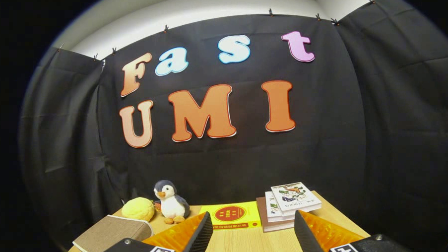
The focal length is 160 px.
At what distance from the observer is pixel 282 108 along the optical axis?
808 mm

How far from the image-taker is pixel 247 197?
0.81 m

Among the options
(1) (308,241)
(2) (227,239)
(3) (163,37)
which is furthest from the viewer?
(3) (163,37)

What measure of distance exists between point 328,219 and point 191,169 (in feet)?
2.41

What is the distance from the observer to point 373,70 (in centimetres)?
58.9

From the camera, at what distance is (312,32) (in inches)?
31.57

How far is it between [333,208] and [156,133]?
3.294 ft

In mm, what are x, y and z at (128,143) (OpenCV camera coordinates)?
(-657, 104, 961)

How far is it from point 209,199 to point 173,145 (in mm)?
412

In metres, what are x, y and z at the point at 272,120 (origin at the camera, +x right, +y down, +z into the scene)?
(0.248, -0.034, 0.813)

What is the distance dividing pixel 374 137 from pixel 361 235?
687mm

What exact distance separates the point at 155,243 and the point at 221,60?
3.080 feet

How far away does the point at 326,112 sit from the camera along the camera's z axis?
77.1cm

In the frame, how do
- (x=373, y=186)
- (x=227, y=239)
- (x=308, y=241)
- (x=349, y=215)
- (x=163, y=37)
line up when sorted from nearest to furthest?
(x=308, y=241) → (x=227, y=239) → (x=373, y=186) → (x=349, y=215) → (x=163, y=37)

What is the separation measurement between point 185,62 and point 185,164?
0.68 metres

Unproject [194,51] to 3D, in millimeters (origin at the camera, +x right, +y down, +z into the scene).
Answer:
(-196, -525, 893)

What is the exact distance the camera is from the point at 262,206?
592mm

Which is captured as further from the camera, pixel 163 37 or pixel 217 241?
pixel 163 37

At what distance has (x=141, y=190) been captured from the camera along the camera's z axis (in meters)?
0.98

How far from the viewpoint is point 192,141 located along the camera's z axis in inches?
34.20

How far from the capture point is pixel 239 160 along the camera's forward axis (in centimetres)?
82.9

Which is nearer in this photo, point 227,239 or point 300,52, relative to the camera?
point 227,239

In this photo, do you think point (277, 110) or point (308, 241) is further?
point (277, 110)
